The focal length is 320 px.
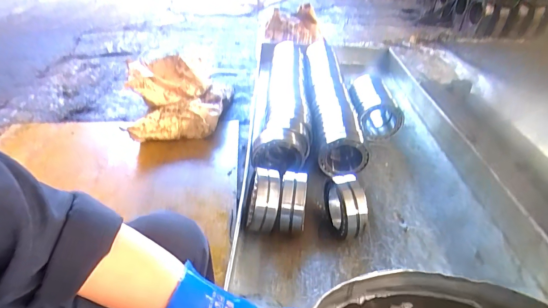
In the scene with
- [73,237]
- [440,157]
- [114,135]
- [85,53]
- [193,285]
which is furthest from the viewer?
[85,53]

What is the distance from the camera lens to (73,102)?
5.292 ft

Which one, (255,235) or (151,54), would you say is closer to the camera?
(255,235)

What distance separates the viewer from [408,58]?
7.010 feet

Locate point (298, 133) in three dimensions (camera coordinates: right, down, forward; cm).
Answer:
(7.5, -6.3, 100.1)

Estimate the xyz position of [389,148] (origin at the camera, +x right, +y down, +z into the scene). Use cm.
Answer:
(41.2, -1.8, 115.1)

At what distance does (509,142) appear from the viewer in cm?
120.1

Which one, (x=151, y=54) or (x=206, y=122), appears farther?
(x=151, y=54)

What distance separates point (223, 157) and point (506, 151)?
1.071m

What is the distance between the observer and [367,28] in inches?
101.19

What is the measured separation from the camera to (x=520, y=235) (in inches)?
31.04

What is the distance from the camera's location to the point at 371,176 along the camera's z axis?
1.013m

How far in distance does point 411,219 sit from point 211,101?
3.223 ft

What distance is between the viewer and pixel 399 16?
8.257 feet

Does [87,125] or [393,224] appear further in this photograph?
[87,125]

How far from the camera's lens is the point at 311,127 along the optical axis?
1109mm

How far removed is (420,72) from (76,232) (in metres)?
2.003

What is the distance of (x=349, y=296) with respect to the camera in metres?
0.518

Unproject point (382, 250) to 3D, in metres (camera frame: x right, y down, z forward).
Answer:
(0.276, 0.246, 0.825)

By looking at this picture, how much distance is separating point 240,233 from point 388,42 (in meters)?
1.921

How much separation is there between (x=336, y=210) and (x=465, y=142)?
0.514m

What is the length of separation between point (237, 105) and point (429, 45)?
5.047 ft

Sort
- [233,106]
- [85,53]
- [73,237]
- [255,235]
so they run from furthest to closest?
[85,53] → [233,106] → [255,235] → [73,237]
